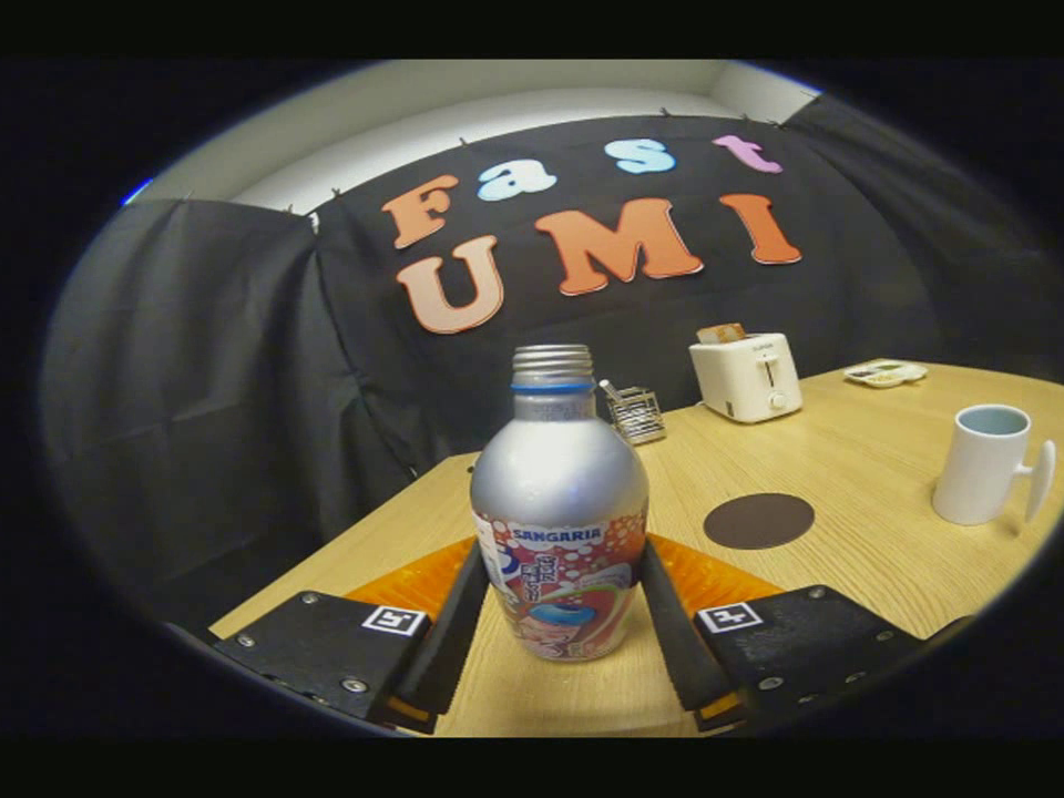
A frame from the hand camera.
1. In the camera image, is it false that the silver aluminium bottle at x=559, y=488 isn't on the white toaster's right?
no
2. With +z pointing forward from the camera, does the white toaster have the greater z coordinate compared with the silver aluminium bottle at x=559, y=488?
yes
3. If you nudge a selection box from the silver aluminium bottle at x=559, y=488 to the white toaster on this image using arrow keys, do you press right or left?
right
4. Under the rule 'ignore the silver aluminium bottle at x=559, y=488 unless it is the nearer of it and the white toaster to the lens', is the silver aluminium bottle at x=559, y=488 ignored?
no
